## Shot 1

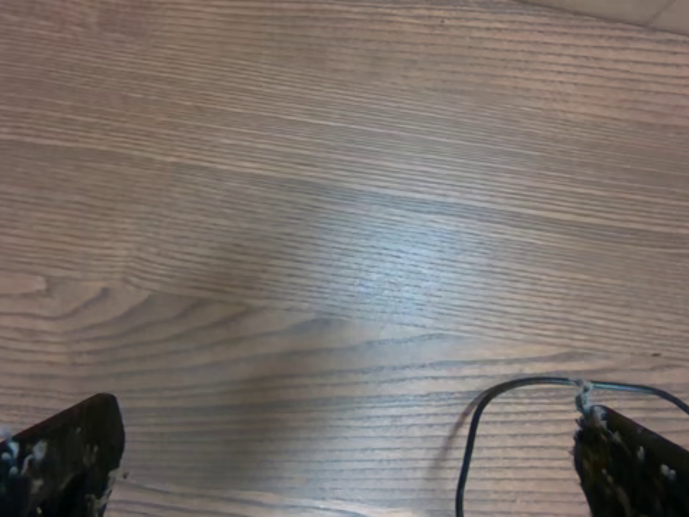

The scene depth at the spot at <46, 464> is 2.9in.
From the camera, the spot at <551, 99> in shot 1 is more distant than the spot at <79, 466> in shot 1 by 10.3in.
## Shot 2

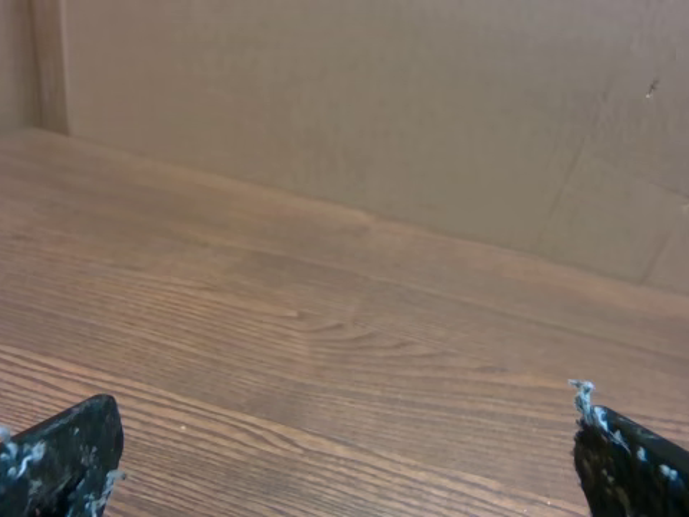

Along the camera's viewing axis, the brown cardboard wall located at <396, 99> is 22.2in out.
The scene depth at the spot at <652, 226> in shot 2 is 22.3in.
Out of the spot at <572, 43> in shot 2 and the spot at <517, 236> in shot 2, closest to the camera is the spot at <572, 43> in shot 2.
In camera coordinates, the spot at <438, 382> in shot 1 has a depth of 12.6in.
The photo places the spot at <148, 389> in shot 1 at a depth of 12.0in.
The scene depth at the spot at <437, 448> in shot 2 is 12.1in.
